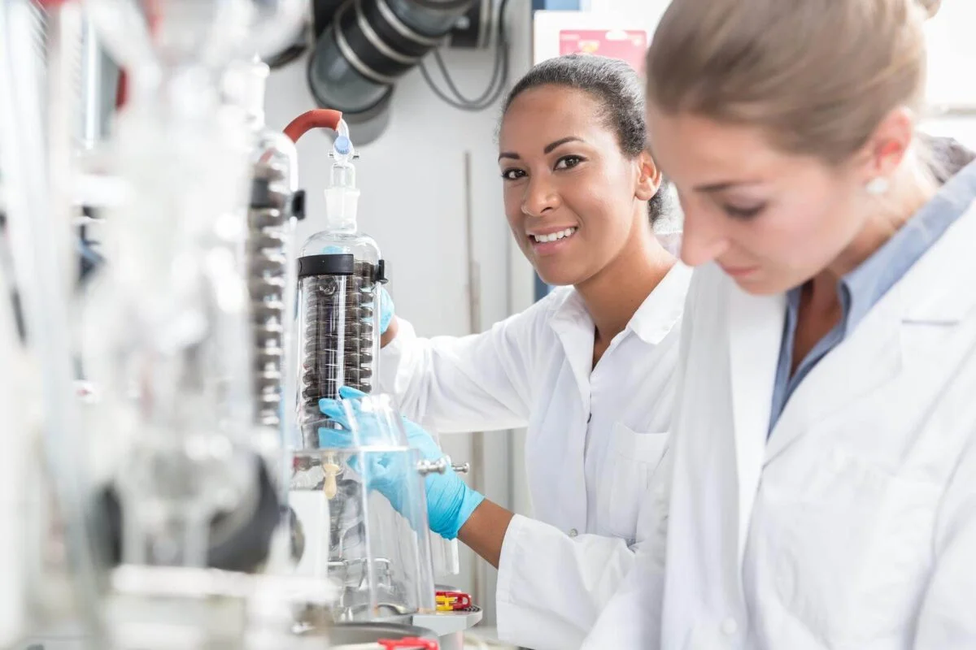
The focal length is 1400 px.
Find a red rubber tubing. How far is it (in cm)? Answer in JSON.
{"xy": [313, 122], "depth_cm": 139.5}
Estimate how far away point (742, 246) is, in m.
1.165
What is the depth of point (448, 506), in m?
1.471
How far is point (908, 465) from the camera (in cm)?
115.5
